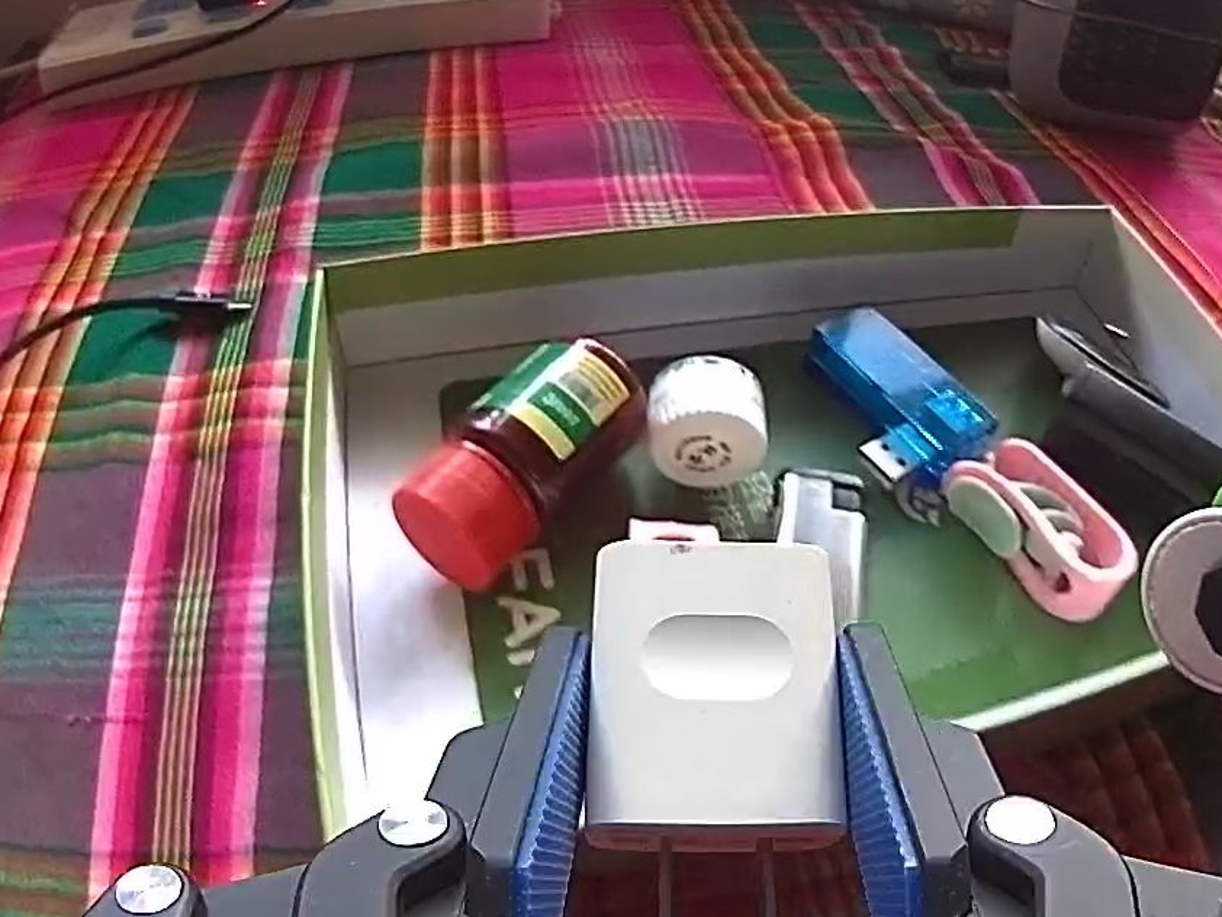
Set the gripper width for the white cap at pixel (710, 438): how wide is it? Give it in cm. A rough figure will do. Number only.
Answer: 3
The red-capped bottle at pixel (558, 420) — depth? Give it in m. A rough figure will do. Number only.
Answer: 0.18
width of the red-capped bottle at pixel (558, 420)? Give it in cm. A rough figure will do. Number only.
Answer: 3
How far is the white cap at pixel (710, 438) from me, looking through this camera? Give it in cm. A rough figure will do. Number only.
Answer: 20
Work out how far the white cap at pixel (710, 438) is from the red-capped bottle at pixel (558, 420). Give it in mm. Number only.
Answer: 36
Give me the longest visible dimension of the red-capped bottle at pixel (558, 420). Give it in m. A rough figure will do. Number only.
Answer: 0.06
